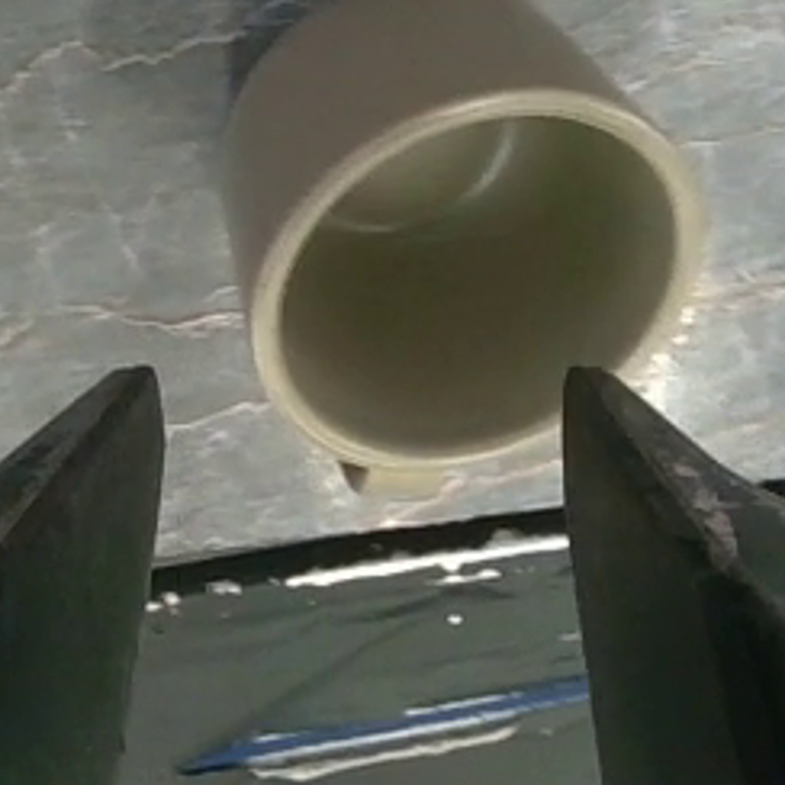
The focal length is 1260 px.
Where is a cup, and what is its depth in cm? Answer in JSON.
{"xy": [461, 223], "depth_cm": 21.8}
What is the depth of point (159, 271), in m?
0.224
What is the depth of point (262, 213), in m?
0.169
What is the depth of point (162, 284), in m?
0.226
